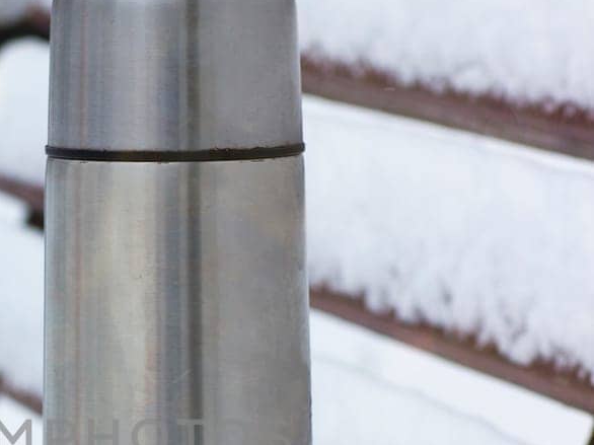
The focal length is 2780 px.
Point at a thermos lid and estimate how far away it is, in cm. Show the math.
Pixel: (174, 53)
Opposite edges: (51, 53), (294, 53)
Apparent size = 294 - 51 = 243 px
True size ≈ 6.6 cm
Distance = focal length × true size / apparent size = 2780 × 6.6 / 243 = 75.5 cm
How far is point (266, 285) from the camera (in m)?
0.774
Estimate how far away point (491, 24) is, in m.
1.117
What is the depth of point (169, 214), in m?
0.759
